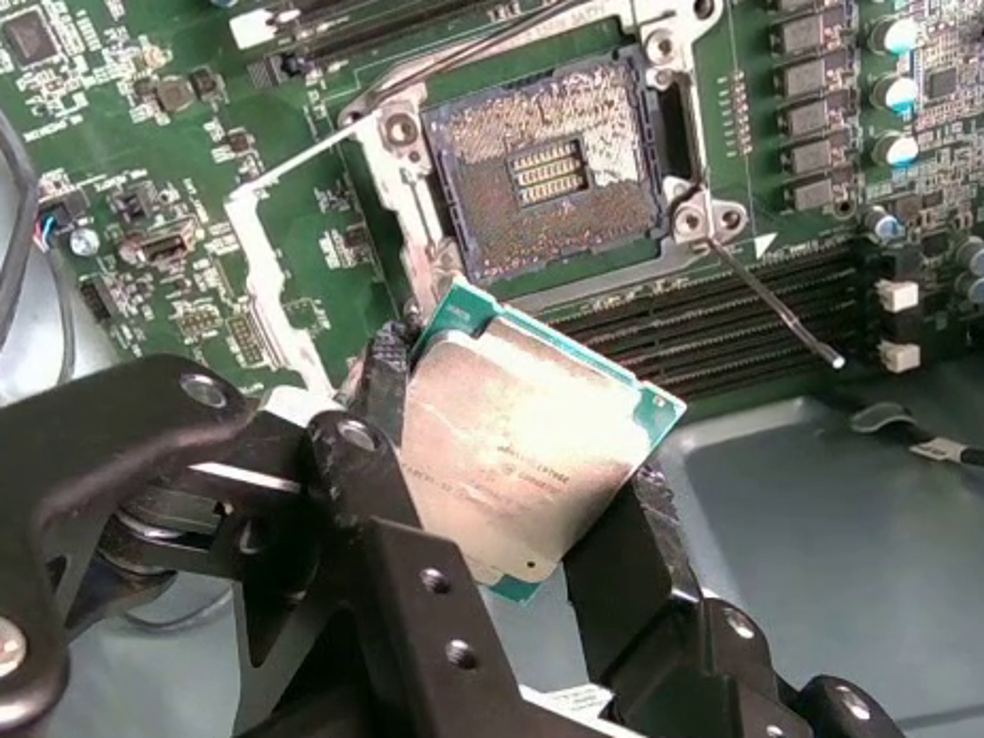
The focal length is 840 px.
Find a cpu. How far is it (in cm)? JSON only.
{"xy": [540, 424], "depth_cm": 14.5}
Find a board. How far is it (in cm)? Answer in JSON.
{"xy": [111, 115], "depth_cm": 22.6}
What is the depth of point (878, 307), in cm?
24.3
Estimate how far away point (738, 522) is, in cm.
24.0
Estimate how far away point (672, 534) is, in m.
0.137
